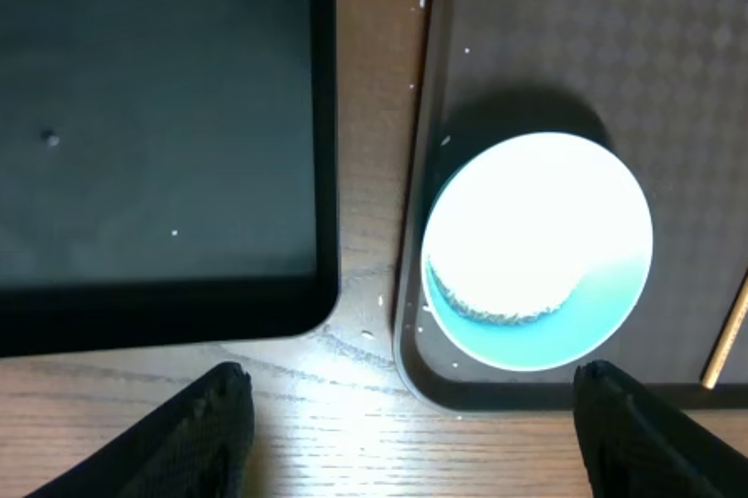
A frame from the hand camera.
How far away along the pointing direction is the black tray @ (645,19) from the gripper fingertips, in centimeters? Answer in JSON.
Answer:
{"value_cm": 24}
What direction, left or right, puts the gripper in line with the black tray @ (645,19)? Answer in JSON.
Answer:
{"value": "right"}
